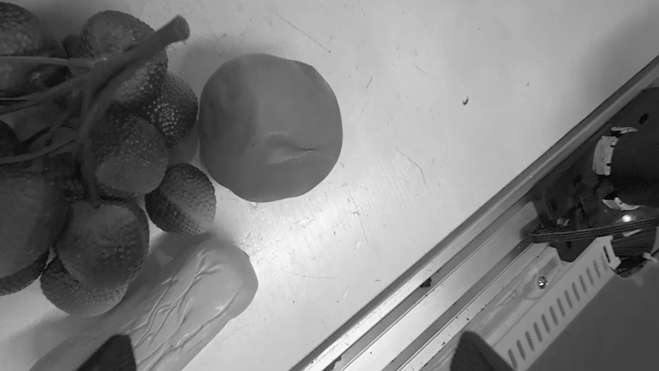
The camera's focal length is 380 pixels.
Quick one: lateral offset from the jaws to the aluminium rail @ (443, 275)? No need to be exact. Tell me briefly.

Close to 5 inches right.

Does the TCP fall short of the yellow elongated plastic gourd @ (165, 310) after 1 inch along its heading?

yes

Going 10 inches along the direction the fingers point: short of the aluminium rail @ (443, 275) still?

no

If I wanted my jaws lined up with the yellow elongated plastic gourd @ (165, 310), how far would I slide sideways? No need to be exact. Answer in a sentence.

I'd say 2 inches left.

